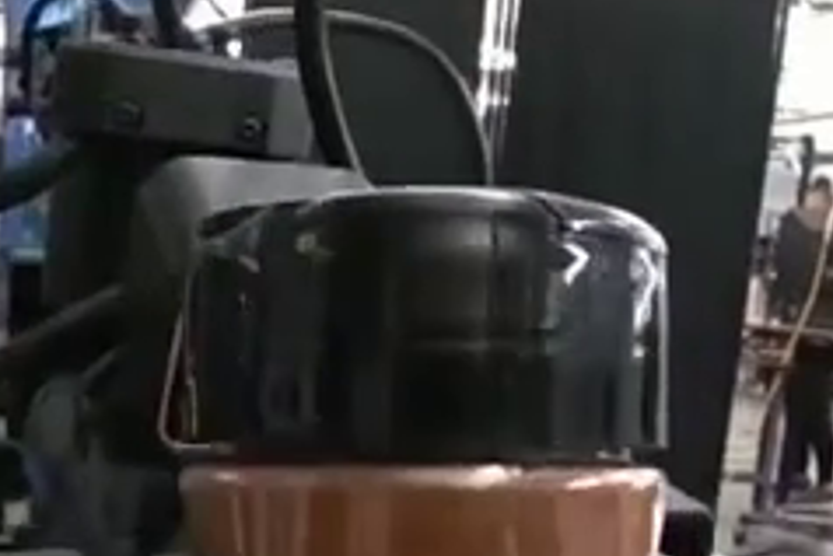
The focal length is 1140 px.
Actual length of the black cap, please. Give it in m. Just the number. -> 0.041
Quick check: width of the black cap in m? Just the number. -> 0.021
